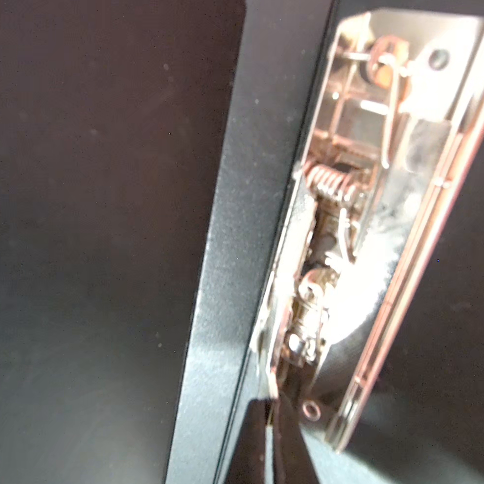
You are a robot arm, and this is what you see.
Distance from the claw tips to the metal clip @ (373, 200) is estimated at 65 millimetres.
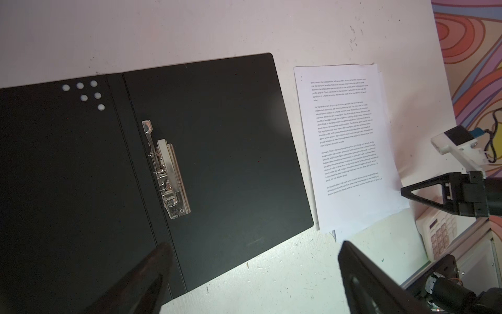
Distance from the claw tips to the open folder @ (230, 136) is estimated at 211 millimetres.
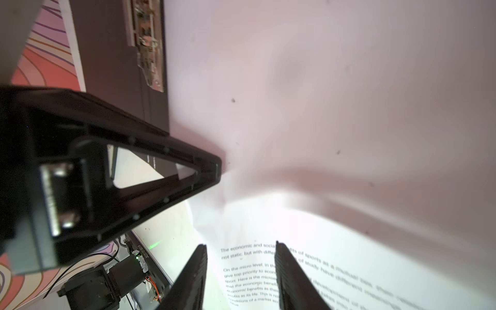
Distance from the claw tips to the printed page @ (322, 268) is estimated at 67 millimetres.
